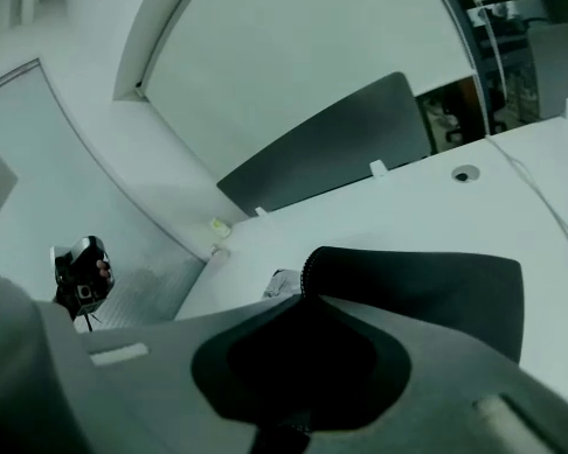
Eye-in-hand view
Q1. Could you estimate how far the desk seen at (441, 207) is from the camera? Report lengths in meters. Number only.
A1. 0.276

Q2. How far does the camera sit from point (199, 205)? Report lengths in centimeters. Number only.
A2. 96.1

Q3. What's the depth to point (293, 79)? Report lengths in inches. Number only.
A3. 19.2

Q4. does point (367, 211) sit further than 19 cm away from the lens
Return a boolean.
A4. True

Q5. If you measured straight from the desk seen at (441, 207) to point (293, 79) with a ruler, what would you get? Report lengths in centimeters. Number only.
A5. 59.4

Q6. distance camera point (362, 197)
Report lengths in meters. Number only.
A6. 0.465

